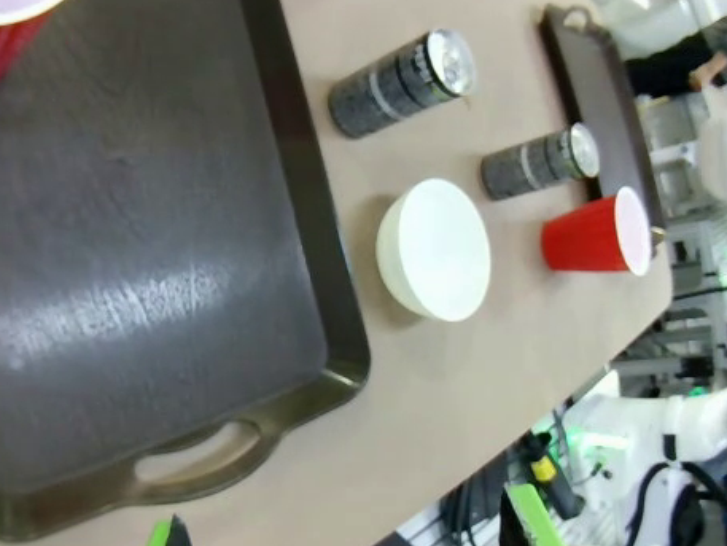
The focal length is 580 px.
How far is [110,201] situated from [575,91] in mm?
631

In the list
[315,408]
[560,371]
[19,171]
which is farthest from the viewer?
[560,371]

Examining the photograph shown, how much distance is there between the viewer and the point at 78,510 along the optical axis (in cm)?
27.2

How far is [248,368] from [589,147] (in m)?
0.381

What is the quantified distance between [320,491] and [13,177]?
0.299 m

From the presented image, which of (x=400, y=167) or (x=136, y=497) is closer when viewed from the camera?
(x=136, y=497)

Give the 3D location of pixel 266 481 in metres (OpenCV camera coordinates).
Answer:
(-0.065, 0.144, 0.376)

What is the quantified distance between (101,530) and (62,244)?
0.174 metres

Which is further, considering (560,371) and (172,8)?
(560,371)

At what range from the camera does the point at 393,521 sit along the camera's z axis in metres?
0.442

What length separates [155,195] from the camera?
35.0cm

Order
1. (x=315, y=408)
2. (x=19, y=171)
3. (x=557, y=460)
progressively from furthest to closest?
(x=557, y=460)
(x=315, y=408)
(x=19, y=171)

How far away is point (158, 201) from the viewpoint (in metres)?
0.352

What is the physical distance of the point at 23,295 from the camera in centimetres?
28.5

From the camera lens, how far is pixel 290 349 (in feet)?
1.334

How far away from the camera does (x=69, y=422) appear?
0.295 m

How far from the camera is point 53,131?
307 millimetres

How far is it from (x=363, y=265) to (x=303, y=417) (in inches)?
5.31

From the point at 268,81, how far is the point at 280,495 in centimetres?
30.1

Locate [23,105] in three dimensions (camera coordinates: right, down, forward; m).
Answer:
(-0.201, -0.103, 0.294)

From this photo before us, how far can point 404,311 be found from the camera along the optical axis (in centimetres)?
48.3

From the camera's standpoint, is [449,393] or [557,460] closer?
[449,393]

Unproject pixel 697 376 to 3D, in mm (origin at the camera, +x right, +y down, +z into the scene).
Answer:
(1395, 409, 2101)
